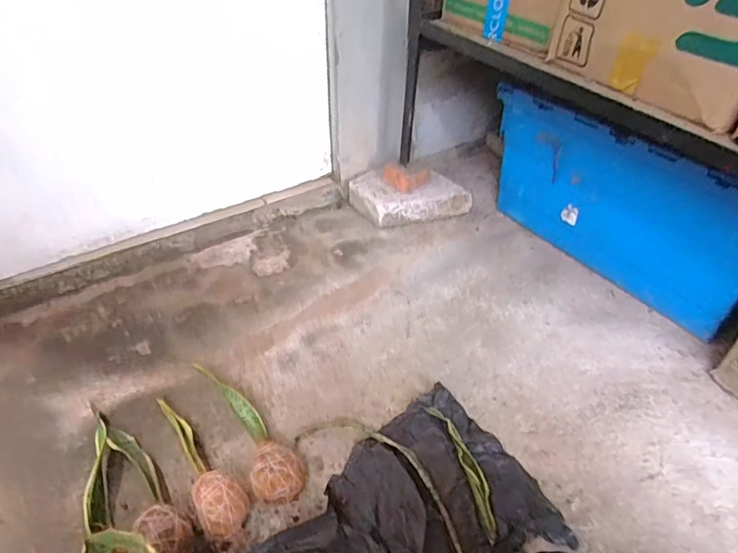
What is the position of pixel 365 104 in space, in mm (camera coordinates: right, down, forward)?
(-9, -412, 1213)

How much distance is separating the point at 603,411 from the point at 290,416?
0.510 m

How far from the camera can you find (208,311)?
3.313ft

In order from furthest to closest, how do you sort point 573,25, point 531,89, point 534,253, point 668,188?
1. point 534,253
2. point 531,89
3. point 668,188
4. point 573,25

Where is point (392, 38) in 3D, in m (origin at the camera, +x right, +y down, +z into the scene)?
(0.054, -0.544, 1.161)

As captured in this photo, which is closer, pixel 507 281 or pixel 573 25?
pixel 573 25

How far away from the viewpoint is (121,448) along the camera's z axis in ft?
2.465

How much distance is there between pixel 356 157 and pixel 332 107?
0.135m

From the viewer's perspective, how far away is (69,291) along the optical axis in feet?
3.442

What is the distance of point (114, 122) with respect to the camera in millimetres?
1004

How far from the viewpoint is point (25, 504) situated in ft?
2.324

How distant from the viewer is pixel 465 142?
58.80 inches

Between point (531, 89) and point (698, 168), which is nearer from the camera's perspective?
point (698, 168)

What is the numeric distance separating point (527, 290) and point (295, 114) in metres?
0.670

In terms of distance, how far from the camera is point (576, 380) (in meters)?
0.879

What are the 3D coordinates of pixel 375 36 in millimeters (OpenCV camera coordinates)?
(14, -535, 1132)

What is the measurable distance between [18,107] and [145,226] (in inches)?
12.72

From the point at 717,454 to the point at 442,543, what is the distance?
0.449 meters

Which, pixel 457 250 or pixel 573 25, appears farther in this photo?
pixel 457 250

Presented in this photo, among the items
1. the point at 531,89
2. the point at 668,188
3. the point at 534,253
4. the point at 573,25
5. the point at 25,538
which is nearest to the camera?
the point at 25,538

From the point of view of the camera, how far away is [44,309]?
3.351ft

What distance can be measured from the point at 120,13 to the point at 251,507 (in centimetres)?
89.5

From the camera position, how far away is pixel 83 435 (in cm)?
79.7
